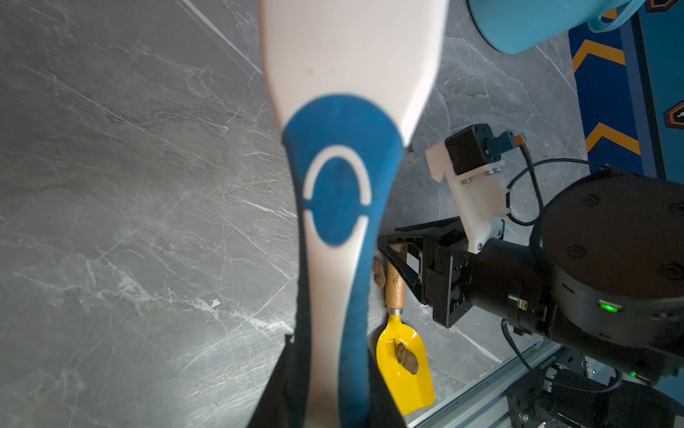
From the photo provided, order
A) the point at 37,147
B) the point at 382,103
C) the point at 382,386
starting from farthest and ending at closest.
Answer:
the point at 37,147 → the point at 382,386 → the point at 382,103

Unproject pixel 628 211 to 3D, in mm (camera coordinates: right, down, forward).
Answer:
(129, -1, 126)

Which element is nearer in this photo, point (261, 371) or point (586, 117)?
point (261, 371)

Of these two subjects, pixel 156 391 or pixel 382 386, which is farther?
pixel 156 391

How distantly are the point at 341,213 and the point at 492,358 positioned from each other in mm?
455

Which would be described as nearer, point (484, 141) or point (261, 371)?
point (484, 141)

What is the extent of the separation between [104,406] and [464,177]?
12.93 inches

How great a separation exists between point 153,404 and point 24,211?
17.1 centimetres

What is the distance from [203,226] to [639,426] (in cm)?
53.3

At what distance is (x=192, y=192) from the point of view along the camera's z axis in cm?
23.0

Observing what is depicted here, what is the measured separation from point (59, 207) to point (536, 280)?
13.94 inches

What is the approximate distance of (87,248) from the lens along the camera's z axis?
7.71 inches

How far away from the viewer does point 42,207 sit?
184 millimetres

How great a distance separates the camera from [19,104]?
0.180 m

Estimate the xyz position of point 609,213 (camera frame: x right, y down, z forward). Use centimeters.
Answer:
(12.5, 0.0, 13.0)

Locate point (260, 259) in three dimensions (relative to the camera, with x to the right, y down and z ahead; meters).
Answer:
(-0.080, 0.041, 0.255)

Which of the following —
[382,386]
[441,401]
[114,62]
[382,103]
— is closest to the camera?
[382,103]

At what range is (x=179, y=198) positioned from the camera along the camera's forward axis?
8.87 inches

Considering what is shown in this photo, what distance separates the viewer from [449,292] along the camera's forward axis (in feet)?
0.714

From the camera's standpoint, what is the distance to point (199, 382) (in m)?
0.228

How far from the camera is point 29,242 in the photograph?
181 millimetres

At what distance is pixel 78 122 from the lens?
0.641ft

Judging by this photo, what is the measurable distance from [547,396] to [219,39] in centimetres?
62.8
